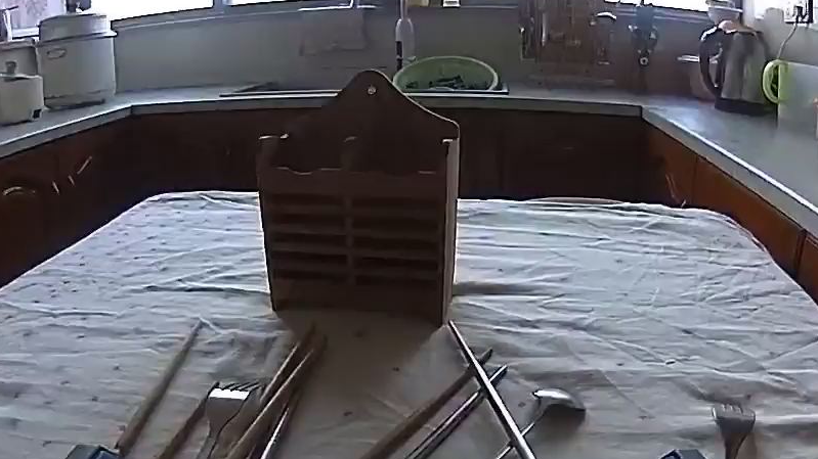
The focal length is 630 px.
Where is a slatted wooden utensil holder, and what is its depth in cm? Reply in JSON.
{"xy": [356, 190], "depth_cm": 46.0}
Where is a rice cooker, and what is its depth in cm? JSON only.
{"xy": [77, 43], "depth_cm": 170.3}
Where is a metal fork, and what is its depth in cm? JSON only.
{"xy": [737, 421], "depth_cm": 31.8}
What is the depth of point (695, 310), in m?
0.479
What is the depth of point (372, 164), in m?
0.478
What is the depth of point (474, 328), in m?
0.470
